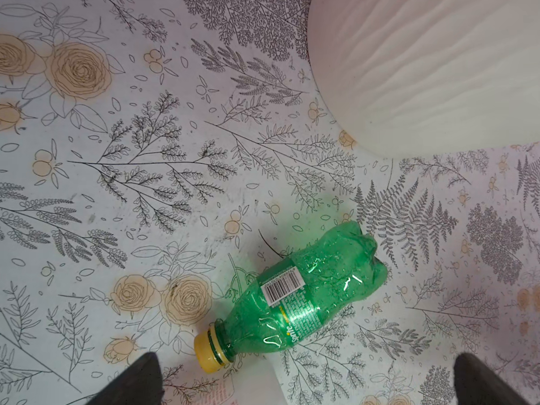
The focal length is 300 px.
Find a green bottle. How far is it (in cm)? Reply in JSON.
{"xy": [327, 276], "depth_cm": 23.7}
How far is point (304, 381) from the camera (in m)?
0.29
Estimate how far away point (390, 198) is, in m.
0.34
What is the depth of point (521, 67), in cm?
15.3
